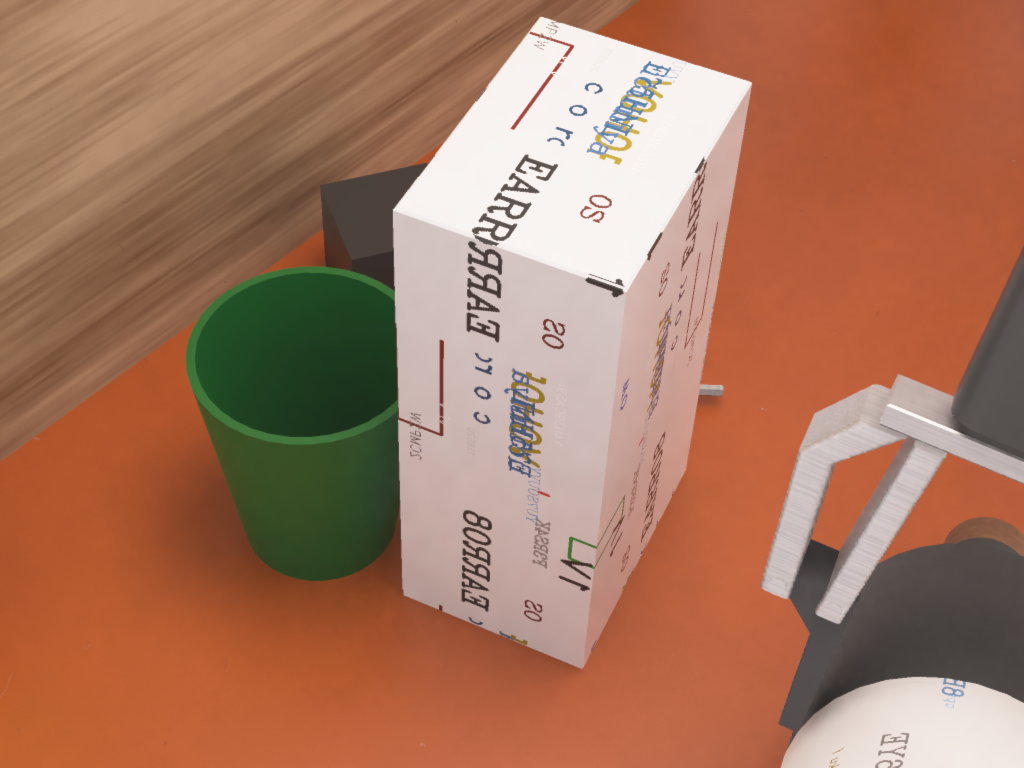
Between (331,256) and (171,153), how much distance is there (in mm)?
91

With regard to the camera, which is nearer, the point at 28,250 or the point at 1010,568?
the point at 1010,568

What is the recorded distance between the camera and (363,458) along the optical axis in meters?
0.55

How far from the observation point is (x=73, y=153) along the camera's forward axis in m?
0.59

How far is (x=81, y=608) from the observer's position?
0.60 m

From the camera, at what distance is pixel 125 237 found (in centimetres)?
63.0

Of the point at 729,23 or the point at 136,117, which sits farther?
the point at 729,23

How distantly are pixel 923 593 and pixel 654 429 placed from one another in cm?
10.6

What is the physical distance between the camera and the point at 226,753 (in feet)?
1.85

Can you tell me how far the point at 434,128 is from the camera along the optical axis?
0.76 metres

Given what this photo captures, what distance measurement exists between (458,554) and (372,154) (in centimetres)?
22.0

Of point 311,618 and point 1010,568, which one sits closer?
point 1010,568

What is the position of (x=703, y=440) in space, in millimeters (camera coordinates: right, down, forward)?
(72, 21, 659)

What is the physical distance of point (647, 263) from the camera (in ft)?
1.52

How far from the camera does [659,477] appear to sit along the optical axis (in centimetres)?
60.0

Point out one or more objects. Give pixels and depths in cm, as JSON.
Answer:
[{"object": "cup", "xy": [304, 384], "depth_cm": 61.7}]

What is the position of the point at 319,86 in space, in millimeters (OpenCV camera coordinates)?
(-74, -115, 674)

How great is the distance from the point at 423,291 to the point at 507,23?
299 millimetres
